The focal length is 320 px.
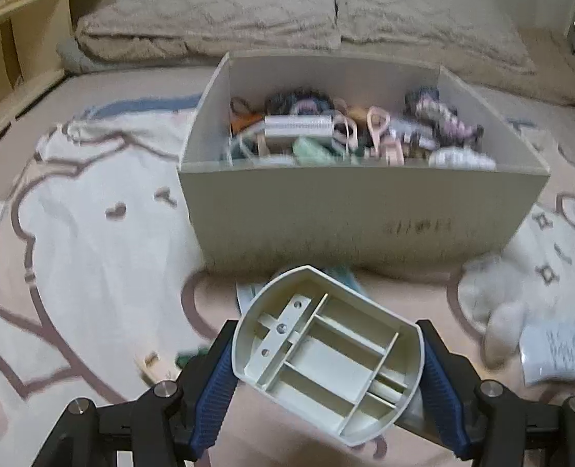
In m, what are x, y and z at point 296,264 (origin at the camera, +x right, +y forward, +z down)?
(0.007, 0.261, 0.025)

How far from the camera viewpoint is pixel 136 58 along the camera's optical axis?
72.0cm

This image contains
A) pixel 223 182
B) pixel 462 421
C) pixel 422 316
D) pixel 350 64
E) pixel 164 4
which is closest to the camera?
pixel 462 421

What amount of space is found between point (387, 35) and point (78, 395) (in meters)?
0.863

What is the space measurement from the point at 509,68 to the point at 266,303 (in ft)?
2.869

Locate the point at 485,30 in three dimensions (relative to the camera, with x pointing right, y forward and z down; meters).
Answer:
(0.502, 0.589, -0.550)

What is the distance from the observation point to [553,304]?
0.778 ft

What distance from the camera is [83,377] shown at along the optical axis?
0.196 m

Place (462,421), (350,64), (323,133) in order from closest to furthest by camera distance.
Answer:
1. (462,421)
2. (323,133)
3. (350,64)

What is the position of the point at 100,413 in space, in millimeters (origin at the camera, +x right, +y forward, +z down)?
(-57, 70, 51)

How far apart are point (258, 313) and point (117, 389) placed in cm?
17.2

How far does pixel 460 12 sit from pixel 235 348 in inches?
37.45

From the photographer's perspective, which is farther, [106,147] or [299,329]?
[106,147]

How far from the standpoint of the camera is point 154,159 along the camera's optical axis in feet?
1.269

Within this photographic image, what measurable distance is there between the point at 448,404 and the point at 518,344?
215 millimetres

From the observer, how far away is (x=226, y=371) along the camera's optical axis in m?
0.095

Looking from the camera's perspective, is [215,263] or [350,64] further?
[350,64]

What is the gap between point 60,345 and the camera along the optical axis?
21.0 cm

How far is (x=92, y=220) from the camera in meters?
0.305

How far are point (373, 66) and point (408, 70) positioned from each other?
0.144ft

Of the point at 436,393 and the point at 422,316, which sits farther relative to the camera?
the point at 422,316

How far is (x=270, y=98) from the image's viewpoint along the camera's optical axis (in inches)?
15.82

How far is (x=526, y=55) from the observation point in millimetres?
566
